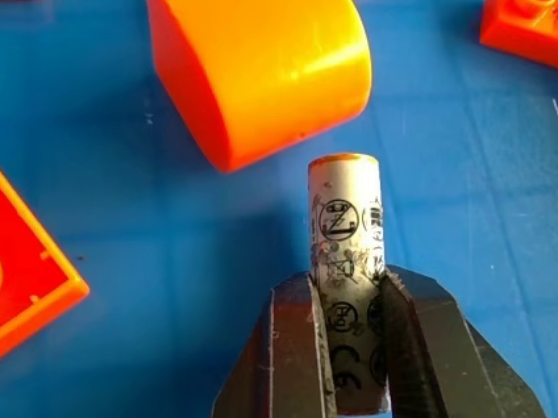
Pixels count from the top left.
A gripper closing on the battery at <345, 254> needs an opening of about 11 mm.
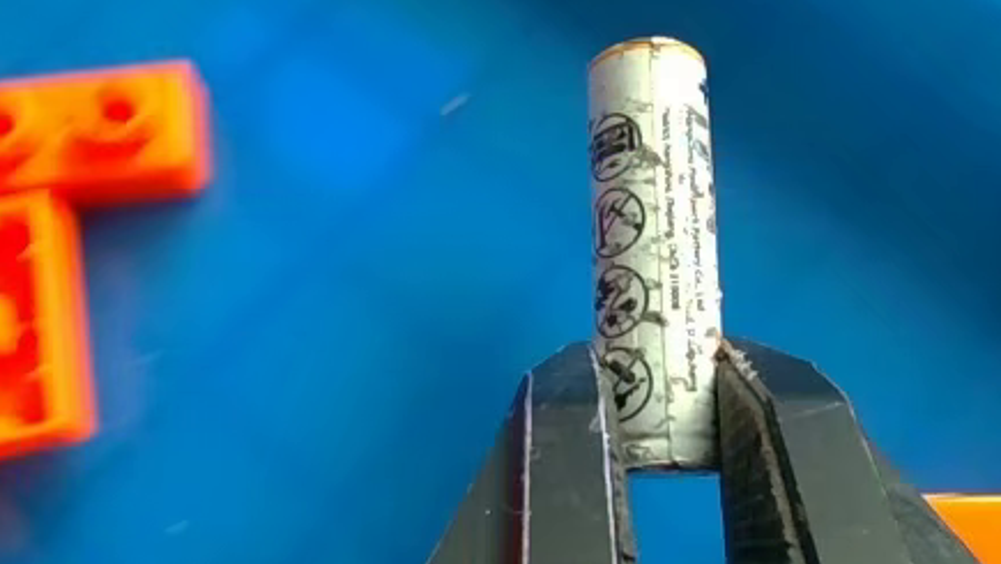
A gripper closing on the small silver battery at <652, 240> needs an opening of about 14 mm.
